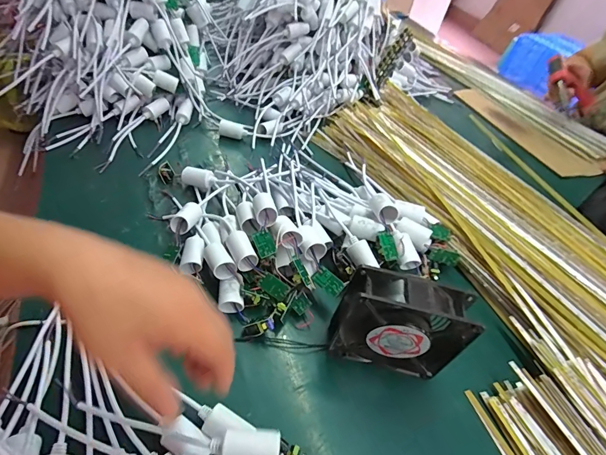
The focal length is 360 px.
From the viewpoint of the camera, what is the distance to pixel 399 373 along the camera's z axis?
1.395ft

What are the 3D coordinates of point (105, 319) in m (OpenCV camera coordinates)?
(-0.117, 0.054, 0.204)

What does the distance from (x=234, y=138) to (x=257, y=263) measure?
0.344 m

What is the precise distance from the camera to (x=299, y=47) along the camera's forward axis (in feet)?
2.566

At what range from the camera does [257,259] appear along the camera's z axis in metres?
0.429

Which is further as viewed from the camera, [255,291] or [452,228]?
[452,228]

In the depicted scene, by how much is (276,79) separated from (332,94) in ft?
0.423

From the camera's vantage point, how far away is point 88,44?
599 mm

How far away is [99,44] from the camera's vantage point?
60.1cm

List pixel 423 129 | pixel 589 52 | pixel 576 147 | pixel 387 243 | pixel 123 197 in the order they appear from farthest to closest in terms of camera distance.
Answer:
1. pixel 589 52
2. pixel 576 147
3. pixel 423 129
4. pixel 123 197
5. pixel 387 243

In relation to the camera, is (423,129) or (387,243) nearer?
(387,243)

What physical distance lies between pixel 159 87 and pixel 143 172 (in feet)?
0.675

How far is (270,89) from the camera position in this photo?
77.5 centimetres

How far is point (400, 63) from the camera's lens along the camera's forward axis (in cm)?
92.8

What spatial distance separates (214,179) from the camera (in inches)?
21.66

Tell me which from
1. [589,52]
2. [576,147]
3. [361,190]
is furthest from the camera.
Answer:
[589,52]

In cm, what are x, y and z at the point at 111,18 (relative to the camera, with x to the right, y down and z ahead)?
(-33.8, -36.9, 61.4)

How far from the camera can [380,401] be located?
40.2cm

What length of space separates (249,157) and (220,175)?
110 mm

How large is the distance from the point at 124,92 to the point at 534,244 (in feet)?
2.345

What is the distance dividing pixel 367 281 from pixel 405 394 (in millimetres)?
145

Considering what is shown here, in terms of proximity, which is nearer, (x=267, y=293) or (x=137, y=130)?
(x=267, y=293)

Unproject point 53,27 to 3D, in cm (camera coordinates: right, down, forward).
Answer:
(-45.1, -36.2, 61.9)
